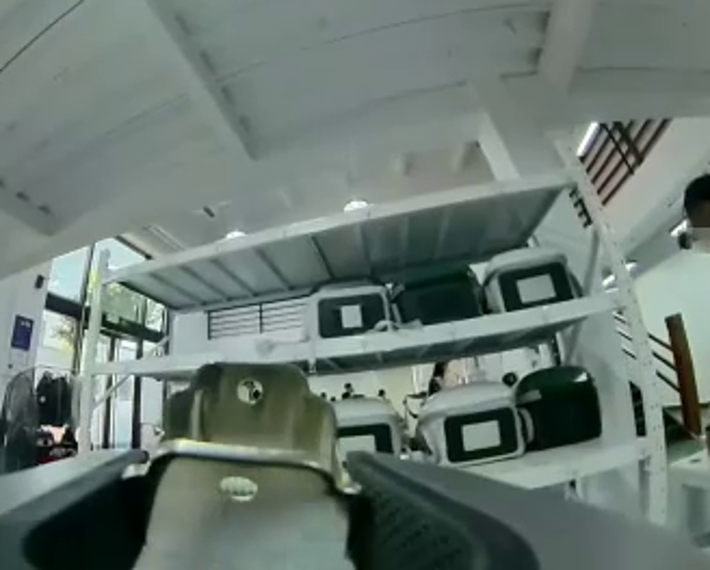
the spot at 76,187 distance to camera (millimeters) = 1787
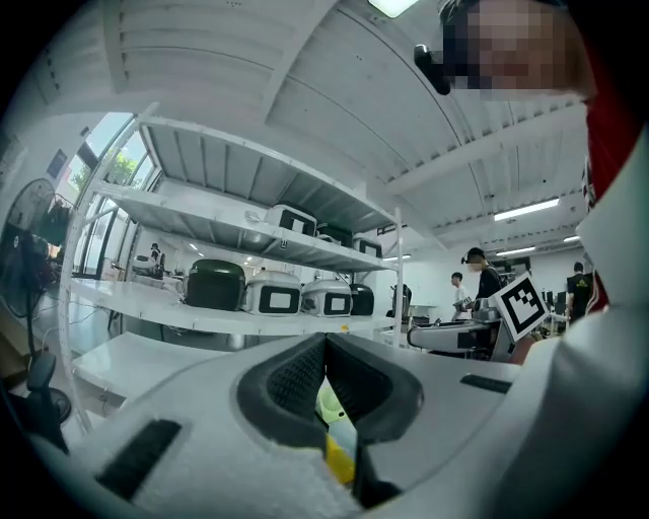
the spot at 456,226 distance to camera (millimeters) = 2716
